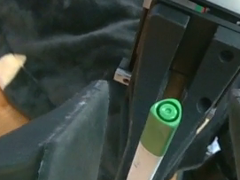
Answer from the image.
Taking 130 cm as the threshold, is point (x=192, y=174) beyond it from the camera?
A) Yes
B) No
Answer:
B
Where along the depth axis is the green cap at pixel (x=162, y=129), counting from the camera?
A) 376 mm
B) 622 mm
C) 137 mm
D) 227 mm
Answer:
C
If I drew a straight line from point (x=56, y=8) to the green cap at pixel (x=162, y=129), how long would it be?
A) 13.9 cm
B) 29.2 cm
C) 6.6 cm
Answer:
B
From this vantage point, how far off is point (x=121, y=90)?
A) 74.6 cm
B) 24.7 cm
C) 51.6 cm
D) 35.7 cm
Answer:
D
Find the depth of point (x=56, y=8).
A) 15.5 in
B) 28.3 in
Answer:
A
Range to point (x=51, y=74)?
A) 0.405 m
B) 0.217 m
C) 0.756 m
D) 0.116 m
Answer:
A
